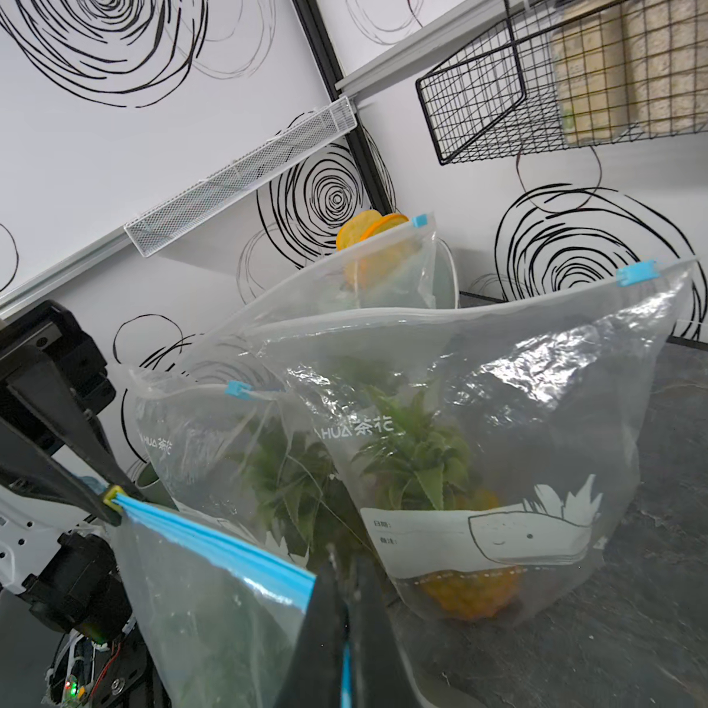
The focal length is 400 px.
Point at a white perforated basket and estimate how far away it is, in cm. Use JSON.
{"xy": [165, 222], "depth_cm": 66.2}
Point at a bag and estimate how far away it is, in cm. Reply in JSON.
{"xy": [476, 411], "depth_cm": 24.2}
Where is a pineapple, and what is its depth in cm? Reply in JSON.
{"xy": [417, 458], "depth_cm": 27.1}
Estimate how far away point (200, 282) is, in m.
0.78
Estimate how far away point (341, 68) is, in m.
0.77
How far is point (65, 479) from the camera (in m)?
0.18
